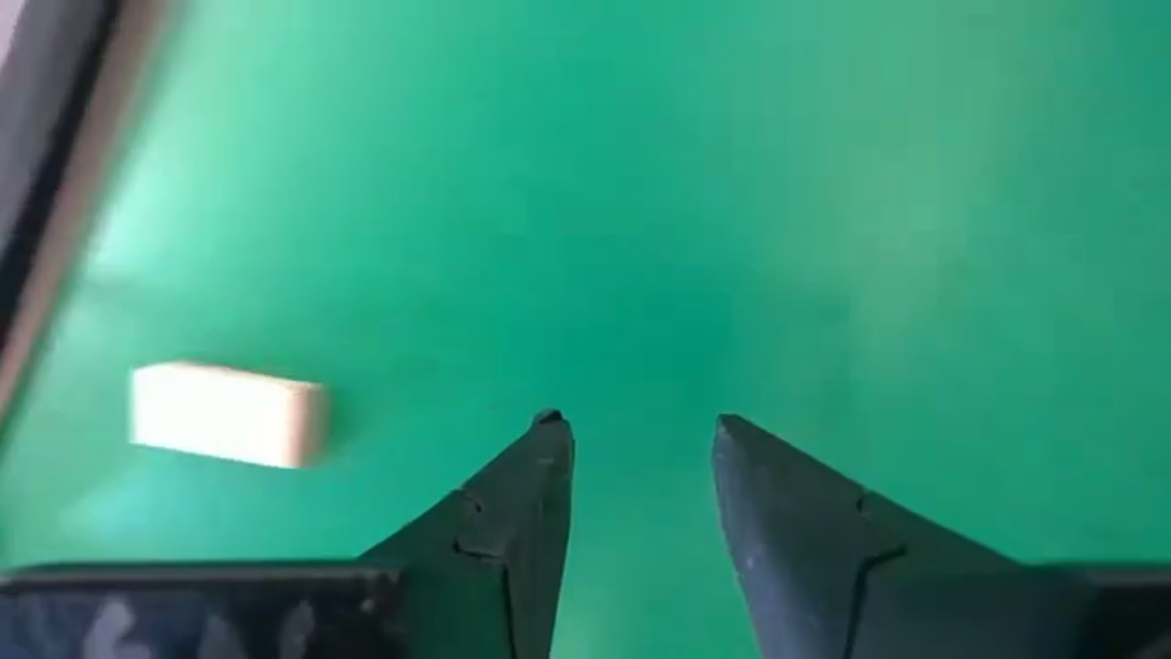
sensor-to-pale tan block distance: 23.4 centimetres
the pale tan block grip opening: 3.6 centimetres
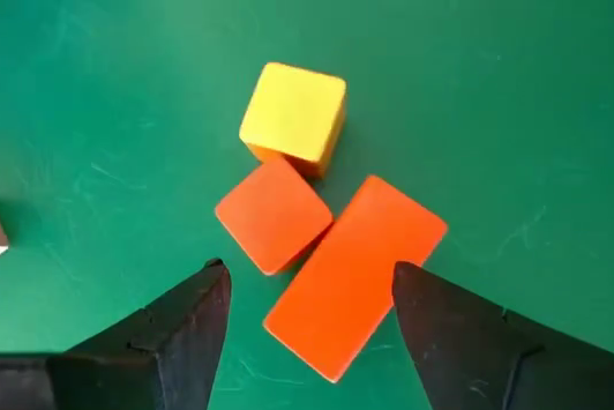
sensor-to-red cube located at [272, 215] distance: 11.9 centimetres
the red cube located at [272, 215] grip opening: 2.9 centimetres
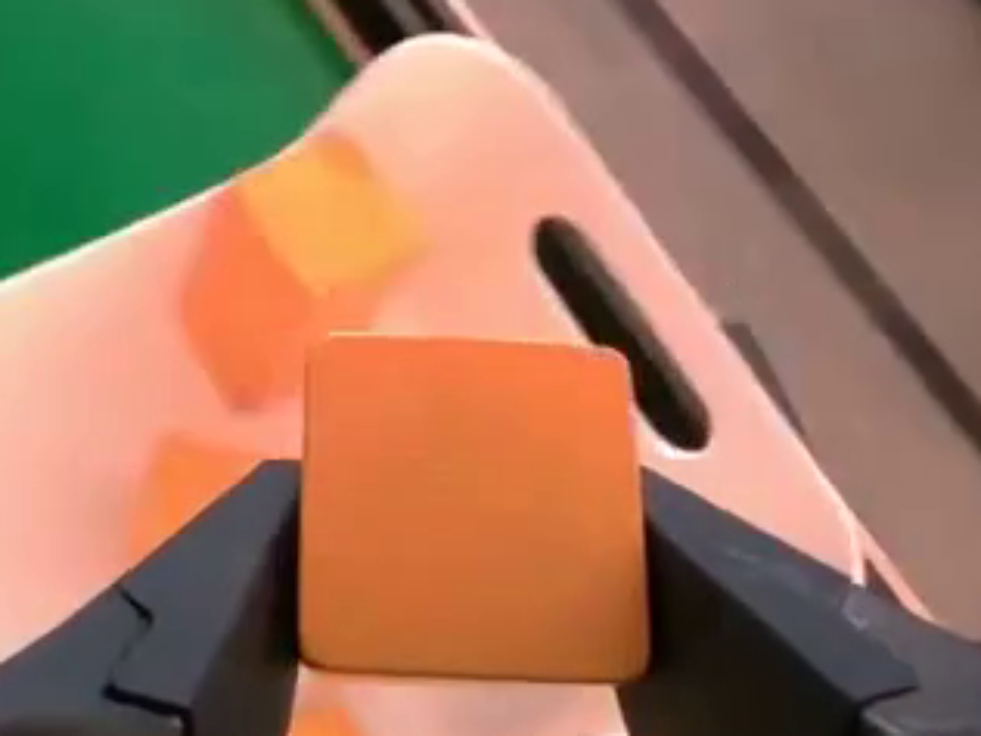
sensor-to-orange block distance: 8.9 centimetres
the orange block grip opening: 3.0 centimetres
